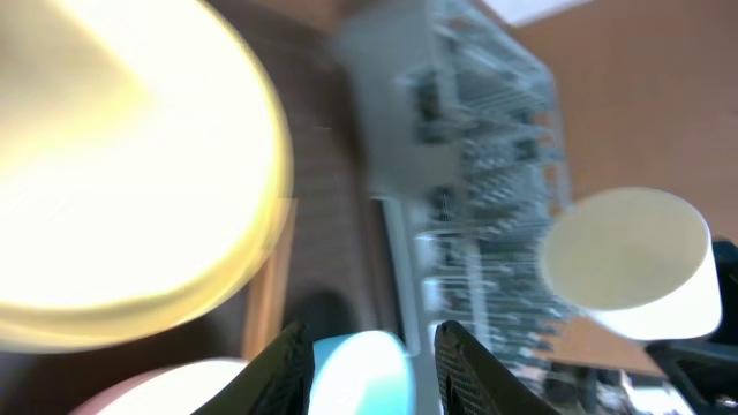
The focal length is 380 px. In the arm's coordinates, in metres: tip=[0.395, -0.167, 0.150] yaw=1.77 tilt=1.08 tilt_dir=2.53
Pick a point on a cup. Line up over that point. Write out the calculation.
Cup: pixel (667, 293)
Spot straight below the gripper: (126, 309)
Error right in the picture ≈ 0.143 m
Error up in the picture ≈ 0.011 m
Picture right, in the arm's axes = (cos(yaw), sin(yaw)) = (cos(1.77), sin(1.77)) = (-0.198, 0.980)
Picture up, in the arm's axes = (-sin(yaw), cos(yaw)) = (-0.980, -0.198)
Move = error right × picture right + error up × picture up = 0.143 × (-0.198, 0.980) + 0.011 × (-0.980, -0.198) = (-0.039, 0.138) m
Goal = tip + move = (0.395, -0.167) + (-0.039, 0.138) = (0.356, -0.029) m
Distance to move = √((-0.039)² + 0.138²) = 0.143 m
Lined up already (within 0.02 m)? 0.143 ≥ 0.02, so no
